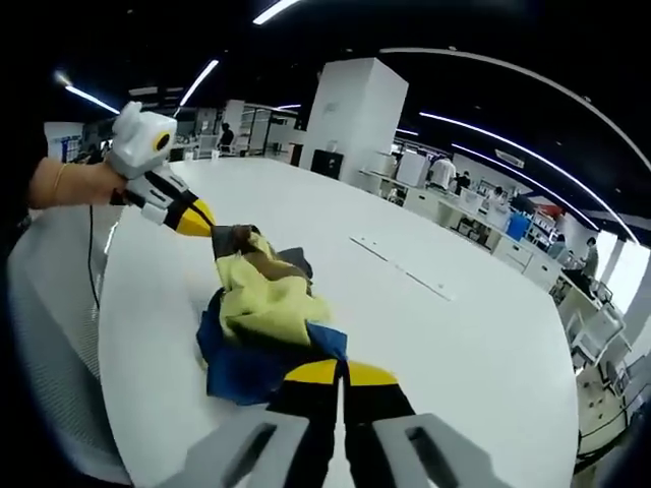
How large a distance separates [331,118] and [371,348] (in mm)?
3222

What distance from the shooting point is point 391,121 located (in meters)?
2.80

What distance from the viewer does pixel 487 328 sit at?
34.0cm

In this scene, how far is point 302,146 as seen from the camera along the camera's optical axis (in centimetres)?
321.8

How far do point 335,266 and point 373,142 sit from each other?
3.02m

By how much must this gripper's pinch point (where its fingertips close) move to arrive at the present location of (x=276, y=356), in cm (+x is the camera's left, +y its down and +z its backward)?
(5.4, 1.3, -0.9)

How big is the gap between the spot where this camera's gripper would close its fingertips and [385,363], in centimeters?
14.8

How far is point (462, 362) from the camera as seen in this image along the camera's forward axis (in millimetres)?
259

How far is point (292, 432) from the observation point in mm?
49

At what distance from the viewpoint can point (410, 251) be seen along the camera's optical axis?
1.892 feet

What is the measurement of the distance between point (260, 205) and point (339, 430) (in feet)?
2.04

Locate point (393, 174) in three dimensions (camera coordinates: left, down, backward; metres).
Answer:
(-0.720, -1.103, -2.517)

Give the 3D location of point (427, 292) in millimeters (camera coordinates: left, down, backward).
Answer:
(-189, 66, -414)

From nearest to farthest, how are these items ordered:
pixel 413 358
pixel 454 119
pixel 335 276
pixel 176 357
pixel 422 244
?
pixel 176 357 < pixel 413 358 < pixel 335 276 < pixel 422 244 < pixel 454 119

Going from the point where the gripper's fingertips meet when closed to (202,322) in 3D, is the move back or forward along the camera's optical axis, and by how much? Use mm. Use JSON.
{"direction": "forward", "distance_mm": 69}

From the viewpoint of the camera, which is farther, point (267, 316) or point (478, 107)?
point (478, 107)

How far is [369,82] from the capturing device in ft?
6.99

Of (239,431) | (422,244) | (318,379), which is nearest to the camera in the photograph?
(239,431)

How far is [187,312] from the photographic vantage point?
0.23 meters

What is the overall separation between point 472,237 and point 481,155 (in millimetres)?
2947

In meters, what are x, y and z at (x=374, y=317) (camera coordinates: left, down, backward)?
(-0.058, 0.088, -0.317)

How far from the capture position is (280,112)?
529.6cm

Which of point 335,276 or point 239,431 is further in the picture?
point 335,276

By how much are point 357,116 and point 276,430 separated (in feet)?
10.03

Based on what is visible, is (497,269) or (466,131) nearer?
(497,269)

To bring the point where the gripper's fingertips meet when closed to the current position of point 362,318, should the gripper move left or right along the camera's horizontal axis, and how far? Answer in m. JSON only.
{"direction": "right", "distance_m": 0.027}

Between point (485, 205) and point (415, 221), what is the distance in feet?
5.78
